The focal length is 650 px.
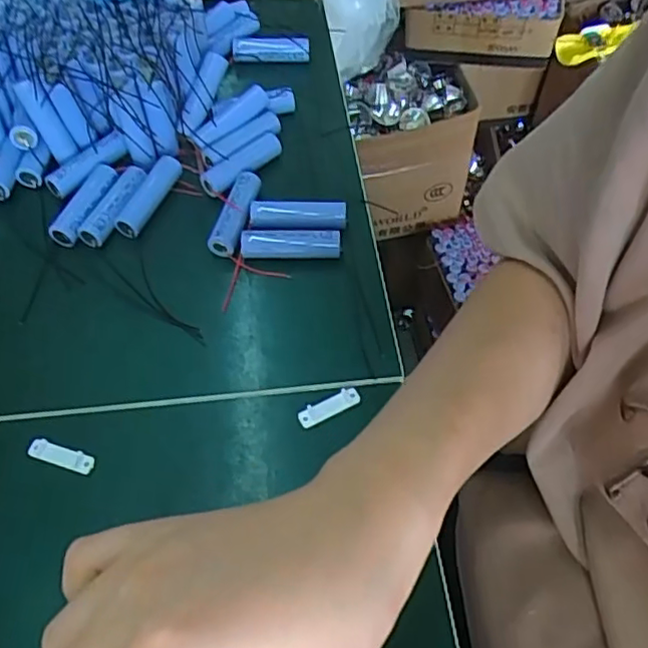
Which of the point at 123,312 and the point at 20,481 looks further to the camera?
the point at 123,312

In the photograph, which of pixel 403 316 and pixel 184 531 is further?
pixel 403 316

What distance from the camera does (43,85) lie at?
43.5 cm

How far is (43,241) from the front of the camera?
44.1cm

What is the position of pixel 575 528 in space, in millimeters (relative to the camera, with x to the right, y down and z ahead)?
(130, 106, 336)

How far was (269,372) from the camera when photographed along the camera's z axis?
383 millimetres

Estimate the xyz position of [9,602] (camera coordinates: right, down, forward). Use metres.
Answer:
(-0.153, 0.135, 0.314)

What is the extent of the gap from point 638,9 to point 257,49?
0.806 meters

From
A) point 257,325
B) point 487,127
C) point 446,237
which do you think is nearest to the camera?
point 257,325

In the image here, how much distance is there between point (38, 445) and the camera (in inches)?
14.01

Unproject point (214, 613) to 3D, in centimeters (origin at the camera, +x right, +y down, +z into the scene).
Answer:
(-2.9, 7.8, 17.4)

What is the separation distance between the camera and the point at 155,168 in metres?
0.455

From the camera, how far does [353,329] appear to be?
40.1cm

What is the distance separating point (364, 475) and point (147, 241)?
0.914 ft

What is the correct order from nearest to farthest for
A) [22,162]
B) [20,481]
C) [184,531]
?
[184,531], [20,481], [22,162]

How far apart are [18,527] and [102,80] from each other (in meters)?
0.281

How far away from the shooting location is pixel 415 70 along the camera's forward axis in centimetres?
98.6

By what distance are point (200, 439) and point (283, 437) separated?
47 mm

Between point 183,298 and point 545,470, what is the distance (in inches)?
9.34

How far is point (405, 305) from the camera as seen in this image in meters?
1.310

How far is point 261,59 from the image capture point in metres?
0.545

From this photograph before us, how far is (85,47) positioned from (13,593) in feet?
1.148

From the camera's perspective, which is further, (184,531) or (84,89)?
(84,89)
